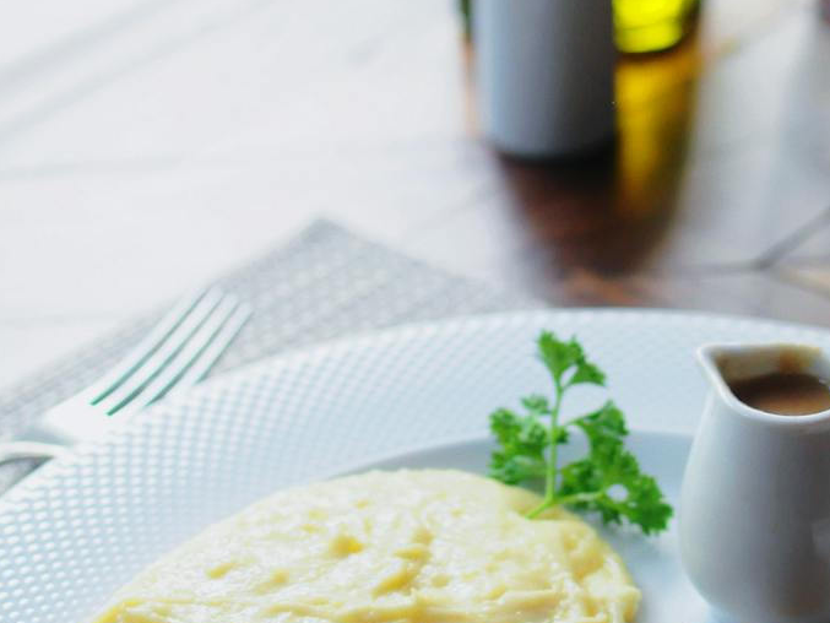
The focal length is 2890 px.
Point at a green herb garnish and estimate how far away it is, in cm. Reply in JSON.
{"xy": [589, 471], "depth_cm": 71.2}
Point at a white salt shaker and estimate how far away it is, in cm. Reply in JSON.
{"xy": [542, 3], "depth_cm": 82.6}
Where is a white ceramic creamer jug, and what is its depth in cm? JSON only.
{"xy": [797, 492], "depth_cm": 66.5}
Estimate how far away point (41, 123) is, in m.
0.87
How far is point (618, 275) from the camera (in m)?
0.81
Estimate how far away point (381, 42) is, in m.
0.90
